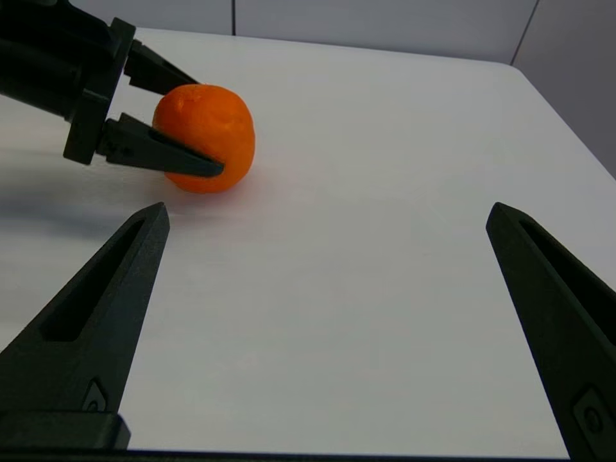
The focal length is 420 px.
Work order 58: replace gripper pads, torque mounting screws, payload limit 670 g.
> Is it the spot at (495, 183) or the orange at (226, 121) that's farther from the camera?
The spot at (495, 183) is more distant.
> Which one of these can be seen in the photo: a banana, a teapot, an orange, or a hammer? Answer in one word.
Orange
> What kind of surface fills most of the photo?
It is a plain white tabletop.
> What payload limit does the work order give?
670 g
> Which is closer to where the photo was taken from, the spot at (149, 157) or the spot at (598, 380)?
The spot at (598, 380) is closest.
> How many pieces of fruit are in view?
There is one piece of fruit in view.
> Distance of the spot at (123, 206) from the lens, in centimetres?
Roughly 32.8 centimetres from the viewpoint.
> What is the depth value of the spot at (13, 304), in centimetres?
Close to 24.6 centimetres.
